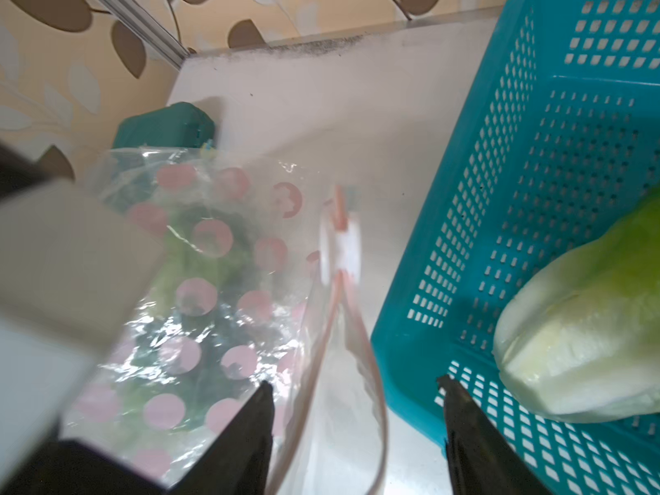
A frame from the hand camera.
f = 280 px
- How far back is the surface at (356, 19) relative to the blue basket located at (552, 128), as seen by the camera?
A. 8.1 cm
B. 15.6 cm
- B. 15.6 cm
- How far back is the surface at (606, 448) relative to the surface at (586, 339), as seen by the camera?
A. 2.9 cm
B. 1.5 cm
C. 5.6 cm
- A. 2.9 cm
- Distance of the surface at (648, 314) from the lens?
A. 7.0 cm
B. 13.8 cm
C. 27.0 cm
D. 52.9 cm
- B. 13.8 cm
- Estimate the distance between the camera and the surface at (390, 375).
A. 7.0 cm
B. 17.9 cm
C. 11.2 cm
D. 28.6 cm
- B. 17.9 cm
